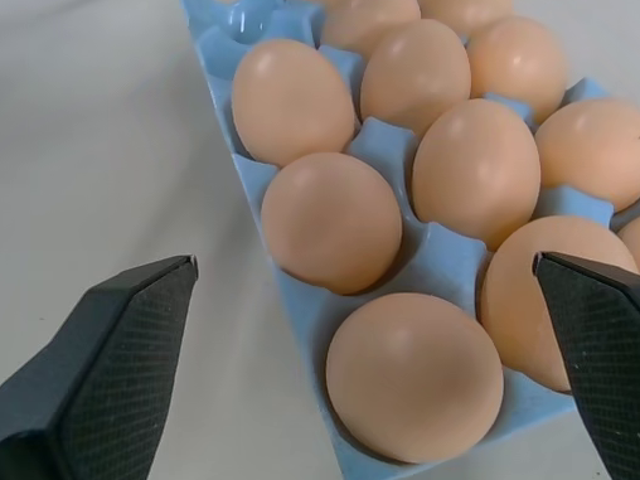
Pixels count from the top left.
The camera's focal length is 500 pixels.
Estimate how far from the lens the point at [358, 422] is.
~10.6 centimetres
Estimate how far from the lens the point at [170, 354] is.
~8.9 centimetres
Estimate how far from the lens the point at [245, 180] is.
~14.6 centimetres
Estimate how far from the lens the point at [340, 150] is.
~15.7 centimetres
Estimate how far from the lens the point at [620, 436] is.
~7.2 centimetres
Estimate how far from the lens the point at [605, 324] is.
~7.5 centimetres
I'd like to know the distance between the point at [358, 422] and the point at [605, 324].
~5.4 centimetres
